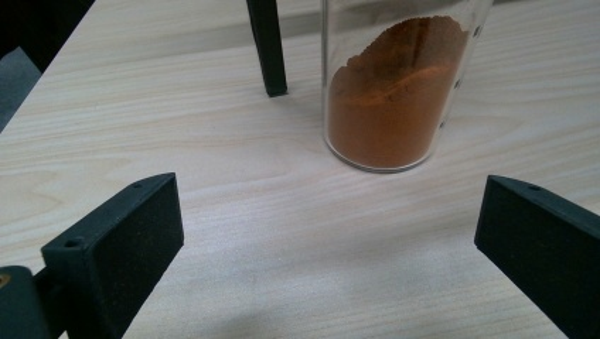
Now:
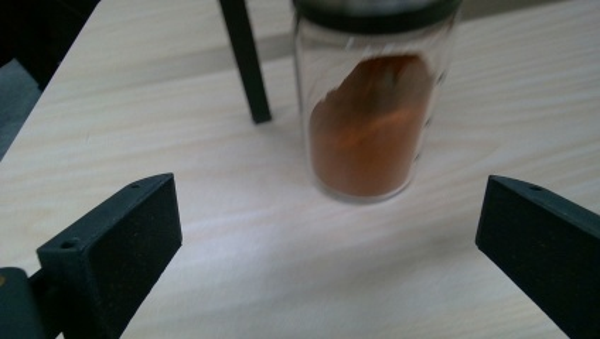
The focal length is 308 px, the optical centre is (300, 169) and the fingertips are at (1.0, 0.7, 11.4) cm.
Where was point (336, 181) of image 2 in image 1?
[354, 150]
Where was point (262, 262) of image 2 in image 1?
[276, 227]
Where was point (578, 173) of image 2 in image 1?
out of view
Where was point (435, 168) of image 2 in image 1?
[457, 142]
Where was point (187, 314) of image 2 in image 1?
[196, 277]
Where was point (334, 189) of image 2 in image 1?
[351, 159]
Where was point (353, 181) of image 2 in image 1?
[372, 150]
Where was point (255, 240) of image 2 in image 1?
[269, 207]
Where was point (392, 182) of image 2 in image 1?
[414, 152]
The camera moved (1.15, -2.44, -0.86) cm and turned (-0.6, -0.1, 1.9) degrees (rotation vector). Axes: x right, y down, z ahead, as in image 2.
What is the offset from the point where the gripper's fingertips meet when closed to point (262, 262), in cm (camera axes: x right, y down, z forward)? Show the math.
Same point in image 1: (276, 227)
Lens distortion: small
Without the rotation = (276, 227) rotated by (0.6, 0.1, -1.9) degrees = (278, 224)
Disparity in y = 224 - 262 = -38 px
Pixels from centre = 224 - 169 = 55 px
Depth = (focal length * move down - pixels from centre * move ahead) / disparity = (308 * (-2.44) - 55 * (-0.86)) / (-38) = (-751.52 - (-47.3)) / (-38) = -704.22 / (-38) = 18.5 cm
Right of the camera = (x - centre x) * depth / focal length = (262 - 300) * 18.5 / 308 = -2.3 cm
Down from the camera = (y - centre y) * depth / focal length = (262 - 169) * 18.5 / 308 = 5.6 cm
Offset = (right, down, depth) - fingertips = (-2.3, 5.6, 18.5) - (1.0, 0.7, 11.4) = (-3.3, 4.9, 7.1) cm
Would closing now pinch that exact spot? no
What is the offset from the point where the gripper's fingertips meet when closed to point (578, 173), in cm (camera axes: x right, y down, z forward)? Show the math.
Same point in image 1: out of view, so can't triangulate
Depth by eye: about 20.7 cm
Right of the camera: about 18.9 cm
Down from the camera: about 0.2 cm
Offset = (right, down, depth) - fingertips = (18.9, 0.2, 20.7) - (1.0, 0.7, 11.4) = (17.9, -0.5, 9.3) cm
Would closing now pinch that exact spot? no
